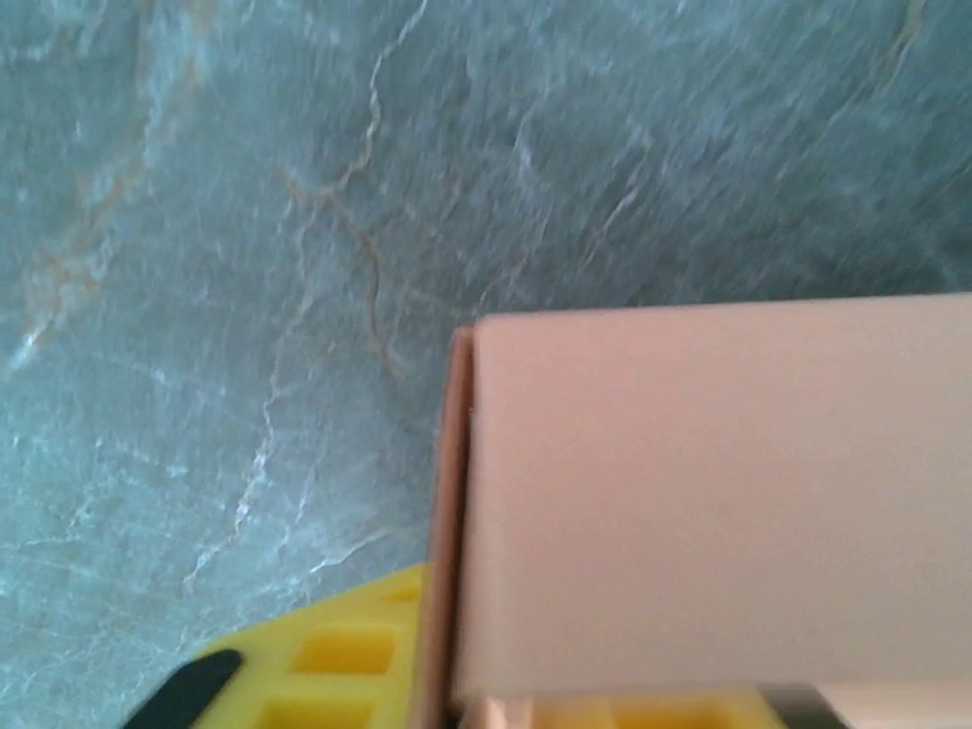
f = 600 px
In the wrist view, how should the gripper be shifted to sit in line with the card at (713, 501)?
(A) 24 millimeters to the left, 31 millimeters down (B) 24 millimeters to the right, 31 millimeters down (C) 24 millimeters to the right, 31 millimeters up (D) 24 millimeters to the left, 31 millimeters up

(C)

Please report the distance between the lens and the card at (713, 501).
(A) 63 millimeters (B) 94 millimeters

(A)

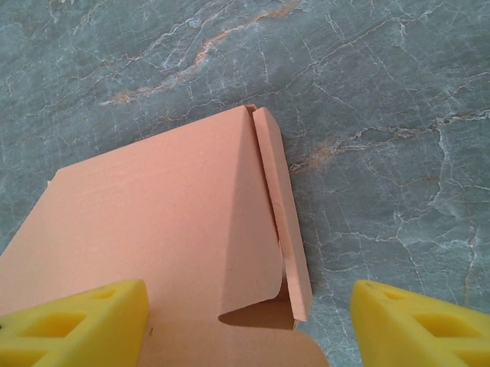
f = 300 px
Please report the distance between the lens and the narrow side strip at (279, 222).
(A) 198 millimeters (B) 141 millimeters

(B)

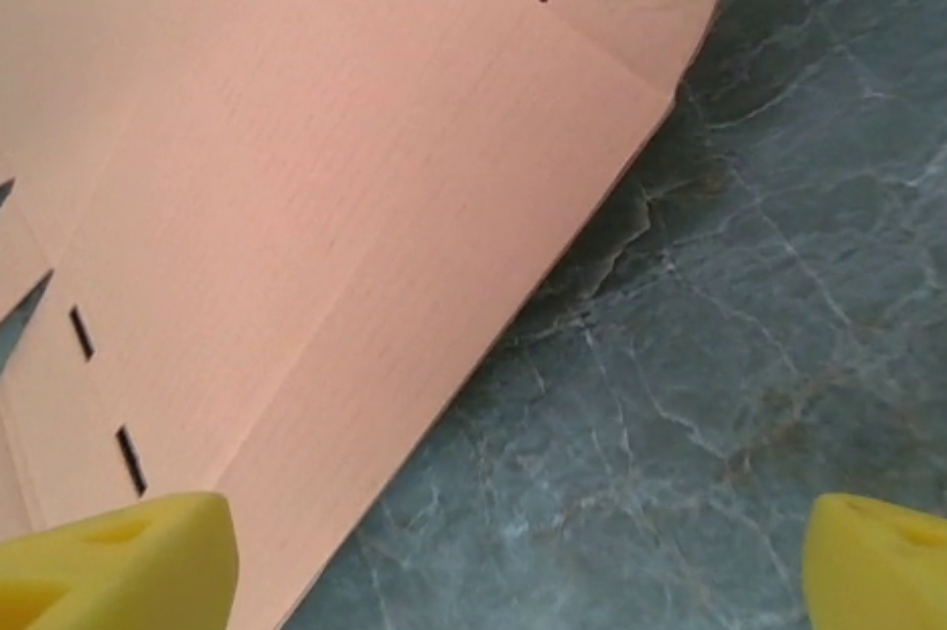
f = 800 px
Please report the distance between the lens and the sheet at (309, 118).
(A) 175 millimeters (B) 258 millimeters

(A)

